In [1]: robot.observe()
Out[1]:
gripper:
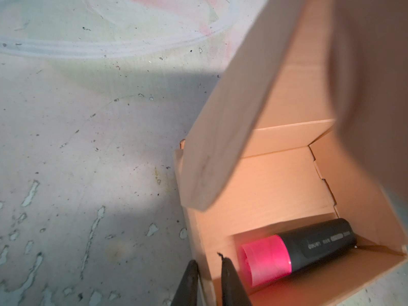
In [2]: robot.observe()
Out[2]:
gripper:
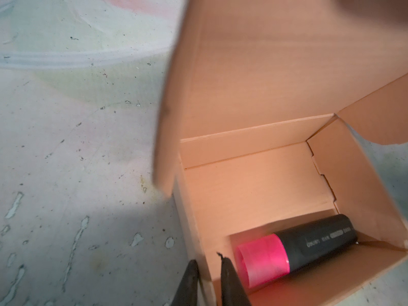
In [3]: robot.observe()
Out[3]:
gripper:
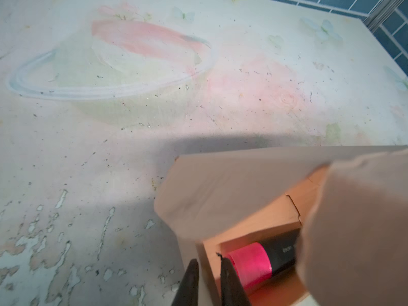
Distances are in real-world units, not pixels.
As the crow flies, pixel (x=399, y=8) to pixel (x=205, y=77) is 29.1 inches.
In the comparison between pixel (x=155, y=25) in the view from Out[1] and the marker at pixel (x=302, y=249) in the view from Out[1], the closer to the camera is the marker at pixel (x=302, y=249) in the view from Out[1].
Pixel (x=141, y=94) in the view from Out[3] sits 9.1 inches from the camera.
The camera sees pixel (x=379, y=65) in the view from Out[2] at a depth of 3.4 inches.
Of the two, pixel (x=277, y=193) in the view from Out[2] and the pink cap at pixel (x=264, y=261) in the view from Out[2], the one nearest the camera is the pink cap at pixel (x=264, y=261) in the view from Out[2].
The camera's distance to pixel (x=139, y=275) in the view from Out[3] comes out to 5.8 inches.
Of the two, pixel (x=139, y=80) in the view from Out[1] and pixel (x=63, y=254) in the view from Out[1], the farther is pixel (x=139, y=80) in the view from Out[1].
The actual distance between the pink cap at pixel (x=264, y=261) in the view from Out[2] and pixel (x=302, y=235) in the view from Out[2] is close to 1.6 inches.
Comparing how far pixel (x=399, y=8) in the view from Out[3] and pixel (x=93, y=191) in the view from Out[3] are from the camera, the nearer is pixel (x=93, y=191) in the view from Out[3].
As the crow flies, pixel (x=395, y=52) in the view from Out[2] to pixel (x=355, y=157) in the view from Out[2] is 3.7 inches.
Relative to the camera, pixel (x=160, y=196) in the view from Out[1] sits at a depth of 5.4 inches.
